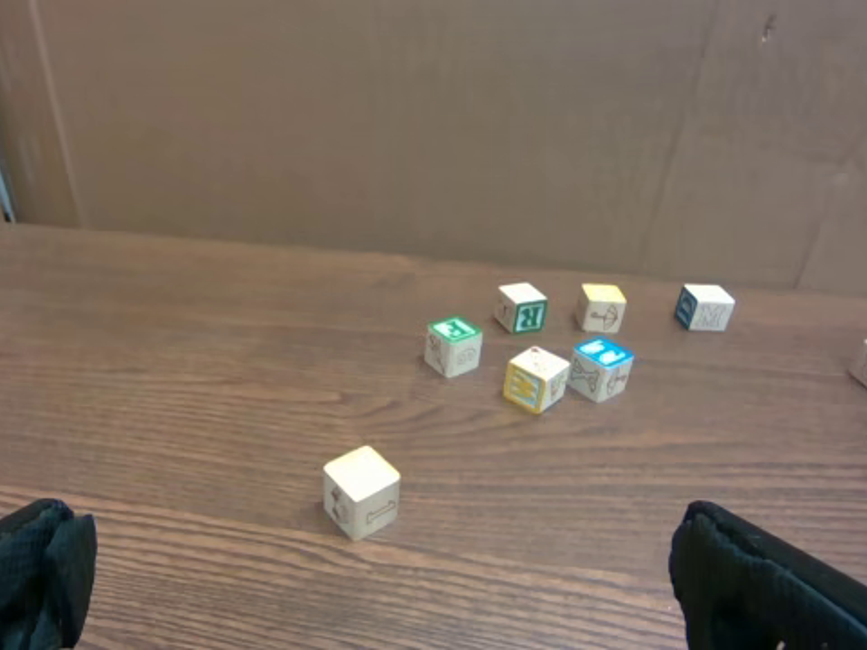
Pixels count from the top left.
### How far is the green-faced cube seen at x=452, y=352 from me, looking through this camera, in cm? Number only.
41.6

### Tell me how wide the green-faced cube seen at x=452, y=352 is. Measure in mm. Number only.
40

